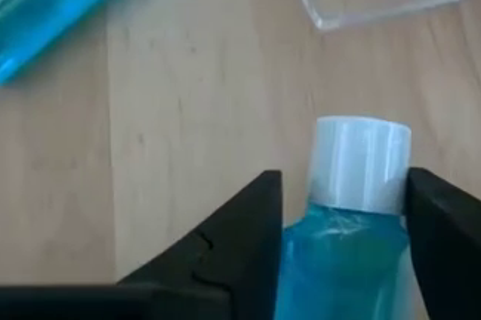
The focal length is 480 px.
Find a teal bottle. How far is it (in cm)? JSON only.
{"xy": [2, 2], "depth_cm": 12.9}
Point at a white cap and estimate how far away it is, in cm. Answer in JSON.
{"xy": [360, 145], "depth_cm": 9.8}
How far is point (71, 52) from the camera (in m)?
0.145
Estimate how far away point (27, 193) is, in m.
0.129
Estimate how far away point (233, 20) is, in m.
0.153
